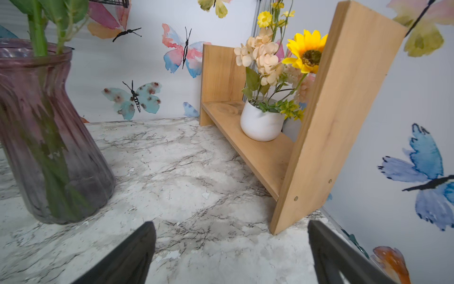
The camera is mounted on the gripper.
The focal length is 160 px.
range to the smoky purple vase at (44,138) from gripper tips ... 22 centimeters
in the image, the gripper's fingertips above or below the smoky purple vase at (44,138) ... below
